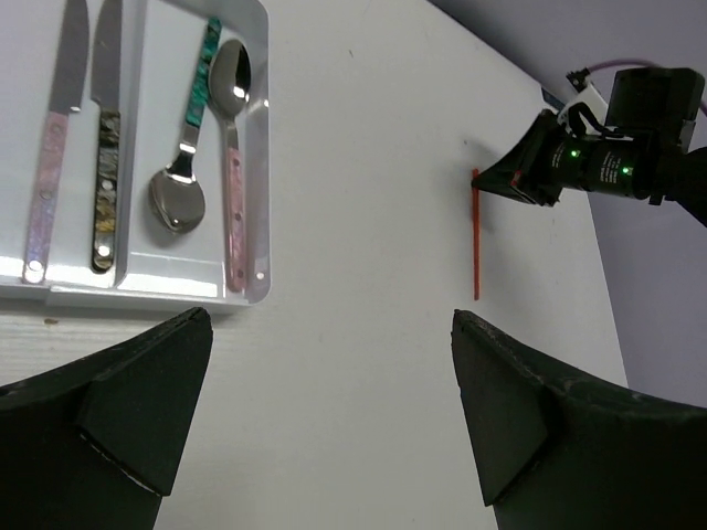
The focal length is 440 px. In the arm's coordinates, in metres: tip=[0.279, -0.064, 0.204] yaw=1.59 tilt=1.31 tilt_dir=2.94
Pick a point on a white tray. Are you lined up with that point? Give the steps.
White tray: pixel (162, 271)
Going straight down, the gripper lands at: (158, 367)
Error right in the picture ≈ -0.008 m
Error up in the picture ≈ 0.067 m
Picture right, in the arm's axes = (cos(yaw), sin(yaw)) = (cos(1.59), sin(1.59)) = (-0.019, 1.000)
Picture up, in the arm's axes = (-sin(yaw), cos(yaw)) = (-1.000, -0.019)
Move = error right × picture right + error up × picture up = -0.008 × (-0.019, 1.000) + 0.067 × (-1.000, -0.019) = (-0.067, -0.009) m
Target = tip + move = (0.279, -0.064) + (-0.067, -0.009) = (0.212, -0.073) m
Length of the move = √((-0.067)² + (-0.009)²) = 0.068 m
Lined up (within 0.02 m)? 0.068 ≥ 0.02, so no
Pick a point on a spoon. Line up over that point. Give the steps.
Spoon: pixel (229, 76)
Going straight down, the gripper lands at: (158, 367)
Error right in the picture ≈ 0.012 m
Error up in the picture ≈ 0.231 m
Picture right, in the arm's axes = (cos(yaw), sin(yaw)) = (cos(1.59), sin(1.59)) = (-0.019, 1.000)
Picture up, in the arm's axes = (-sin(yaw), cos(yaw)) = (-1.000, -0.019)
Move = error right × picture right + error up × picture up = 0.012 × (-0.019, 1.000) + 0.231 × (-1.000, -0.019) = (-0.231, 0.008) m
Target = tip + move = (0.279, -0.064) + (-0.231, 0.008) = (0.048, -0.056) m
Length of the move = √((-0.231)² + 0.008²) = 0.231 m
Lined up before the move (within 0.02 m)? 0.231 ≥ 0.02, so no
